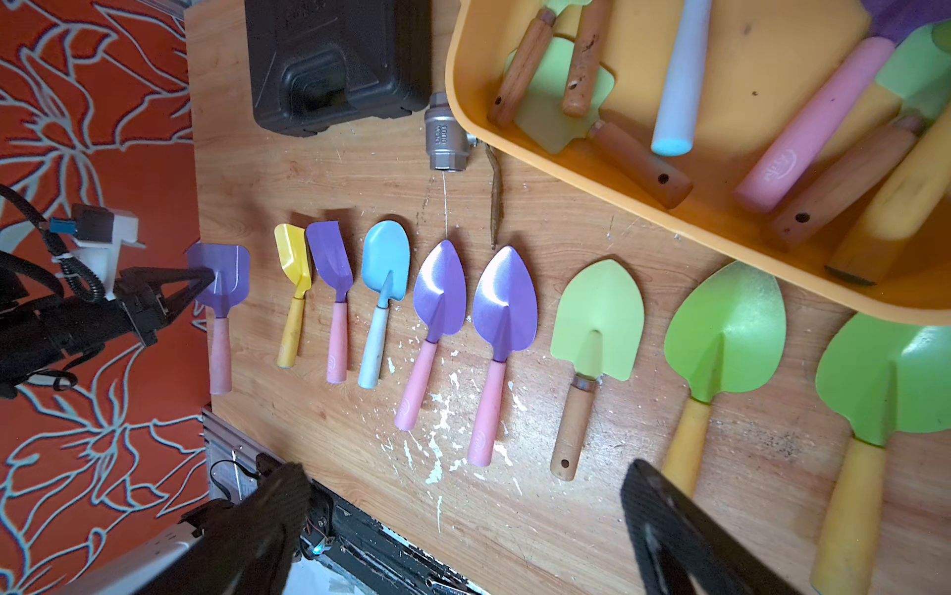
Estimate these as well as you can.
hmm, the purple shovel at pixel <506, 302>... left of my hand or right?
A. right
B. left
A. right
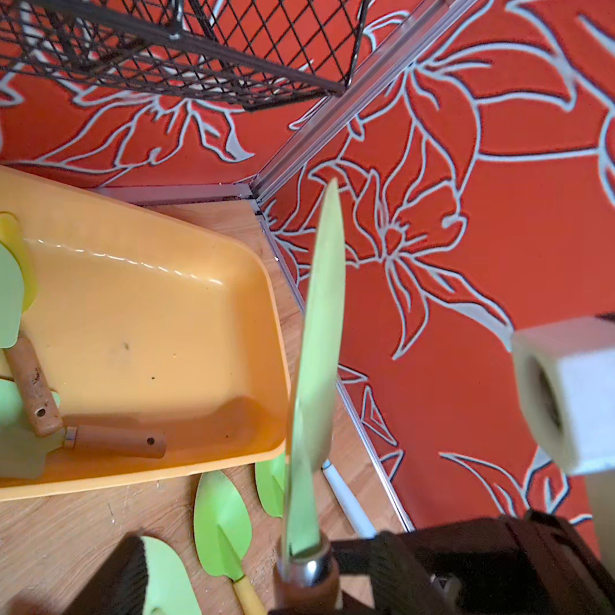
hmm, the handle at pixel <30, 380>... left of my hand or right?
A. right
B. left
B. left
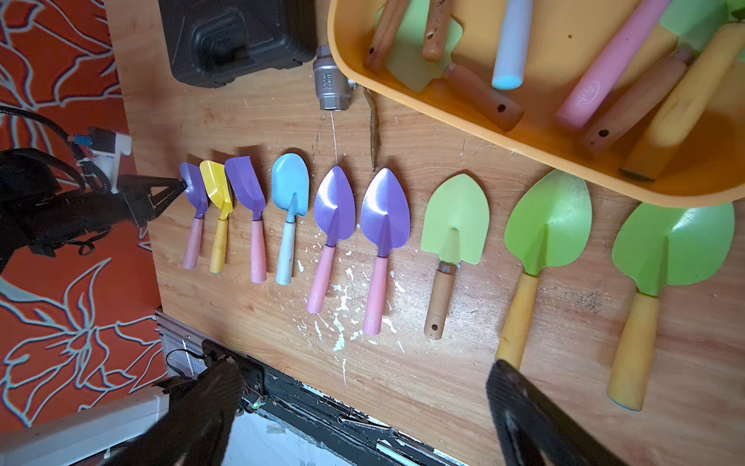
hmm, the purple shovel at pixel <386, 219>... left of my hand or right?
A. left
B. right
B. right
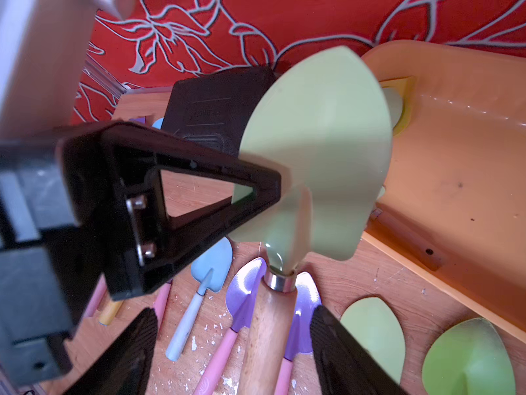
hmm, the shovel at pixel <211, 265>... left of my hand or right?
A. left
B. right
A. left
